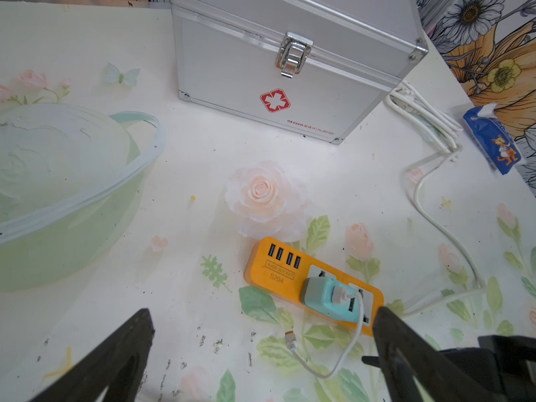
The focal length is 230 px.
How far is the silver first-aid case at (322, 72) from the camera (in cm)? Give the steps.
Actual span ≈ 26.7 cm
Edge pixels: (177, 72), (408, 72)
Apparent span = 408 - 177 = 231 px
Distance from the camera = focal length * actual span / apparent span = 230 * 26.7 / 231 = 26.6 cm
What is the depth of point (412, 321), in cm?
29.9
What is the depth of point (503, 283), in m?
0.364
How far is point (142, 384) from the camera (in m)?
0.206
